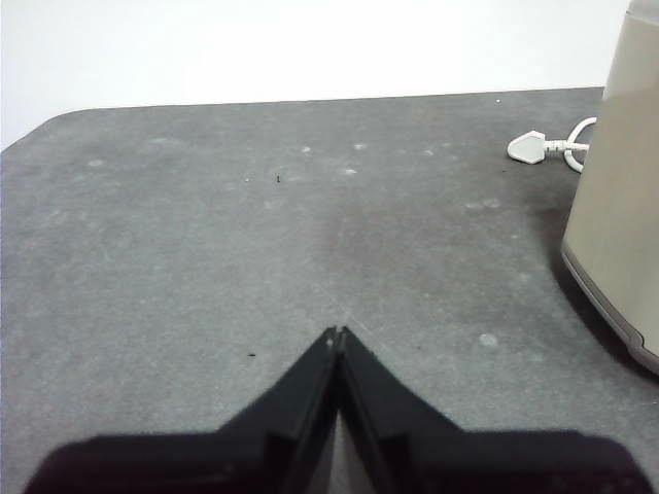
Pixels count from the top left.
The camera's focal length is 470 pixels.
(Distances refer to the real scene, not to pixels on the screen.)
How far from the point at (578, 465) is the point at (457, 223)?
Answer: roughly 35.7 centimetres
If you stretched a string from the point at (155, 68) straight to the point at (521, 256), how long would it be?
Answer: Somewhere around 58.0 centimetres.
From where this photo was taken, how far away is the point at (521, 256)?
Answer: Looks like 35.6 centimetres.
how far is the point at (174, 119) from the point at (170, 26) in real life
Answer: Around 13.0 centimetres, point to point.
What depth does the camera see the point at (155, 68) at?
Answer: Close to 67.9 centimetres.
